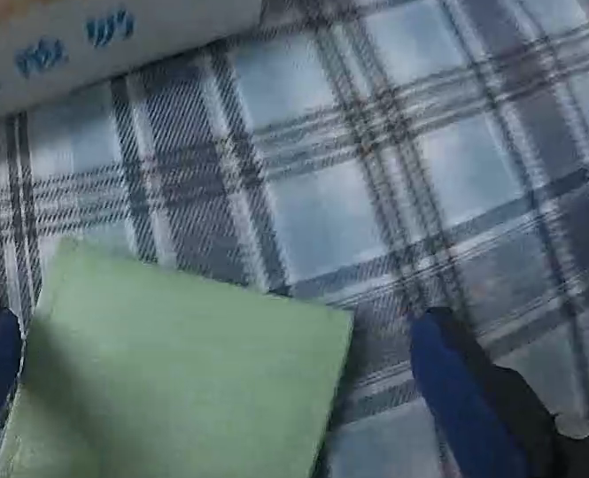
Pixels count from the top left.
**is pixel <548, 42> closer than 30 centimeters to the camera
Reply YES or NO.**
YES

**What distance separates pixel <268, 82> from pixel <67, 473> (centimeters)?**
11.3

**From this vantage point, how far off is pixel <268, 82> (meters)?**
0.146

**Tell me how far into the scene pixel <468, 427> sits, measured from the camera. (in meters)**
0.093

